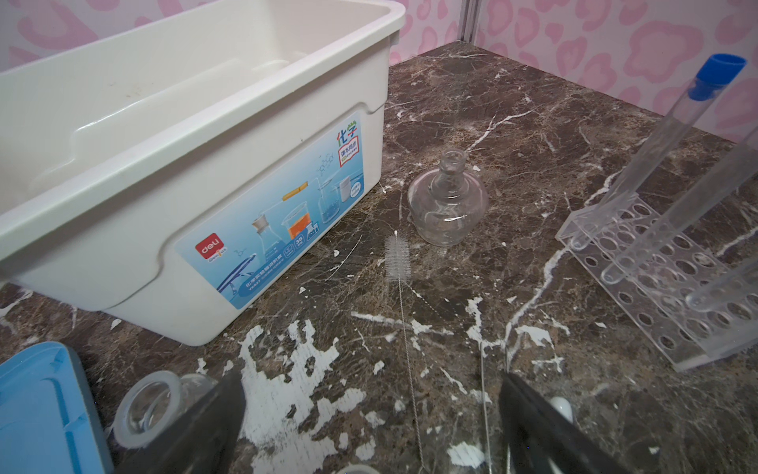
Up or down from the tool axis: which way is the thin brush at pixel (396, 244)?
Down.
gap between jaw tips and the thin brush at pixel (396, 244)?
Approx. 0.192m.
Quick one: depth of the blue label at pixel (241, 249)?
Approx. 0.211m.
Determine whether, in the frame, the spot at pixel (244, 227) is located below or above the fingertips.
Above.
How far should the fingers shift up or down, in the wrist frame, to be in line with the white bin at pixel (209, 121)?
Up 0.076m.
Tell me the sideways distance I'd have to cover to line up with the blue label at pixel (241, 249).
Left 0.099m.
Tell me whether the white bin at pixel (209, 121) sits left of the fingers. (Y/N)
Y.
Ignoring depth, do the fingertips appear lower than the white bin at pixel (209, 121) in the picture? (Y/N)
Y.
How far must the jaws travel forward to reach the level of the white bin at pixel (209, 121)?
Approx. 0.088m.
